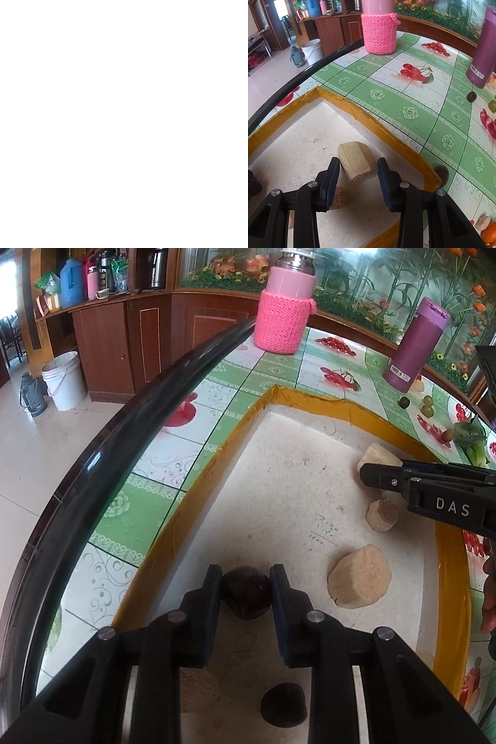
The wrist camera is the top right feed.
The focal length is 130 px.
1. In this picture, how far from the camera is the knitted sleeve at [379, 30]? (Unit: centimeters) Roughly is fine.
~21 cm
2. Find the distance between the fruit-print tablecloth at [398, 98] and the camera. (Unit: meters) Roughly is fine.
~0.19 m
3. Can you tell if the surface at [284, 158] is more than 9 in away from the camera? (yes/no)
no
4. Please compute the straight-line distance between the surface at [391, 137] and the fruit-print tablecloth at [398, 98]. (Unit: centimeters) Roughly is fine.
~10 cm
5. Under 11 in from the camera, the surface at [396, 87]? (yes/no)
yes
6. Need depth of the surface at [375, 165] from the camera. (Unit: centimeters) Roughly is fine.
~11 cm
